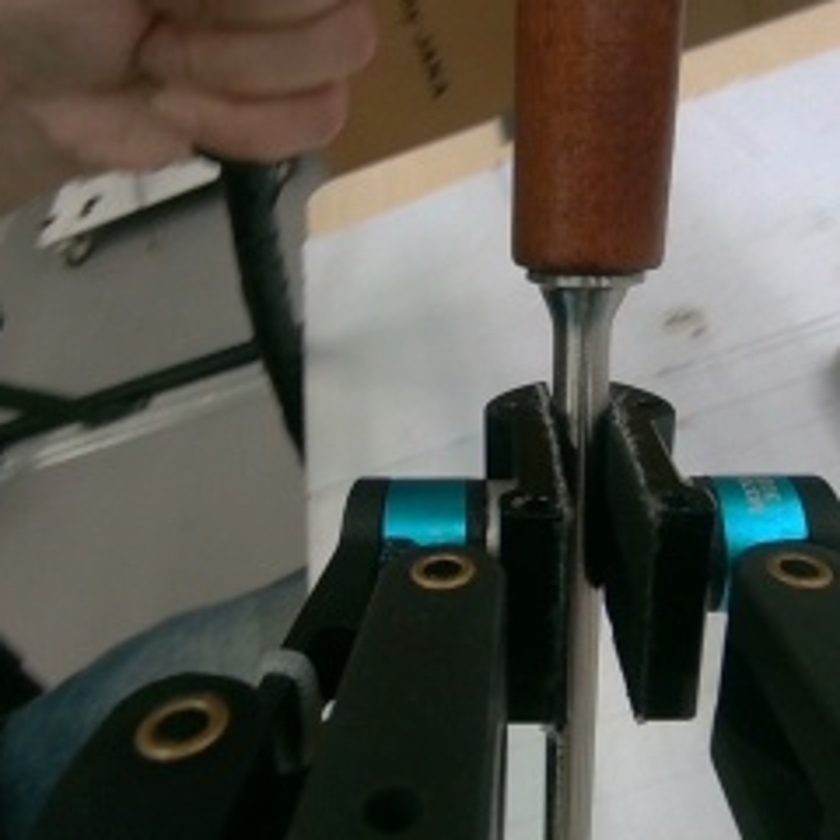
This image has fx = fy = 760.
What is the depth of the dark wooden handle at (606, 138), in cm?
8.9
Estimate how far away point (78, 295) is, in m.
1.859
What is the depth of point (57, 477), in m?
1.408
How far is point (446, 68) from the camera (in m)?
1.730
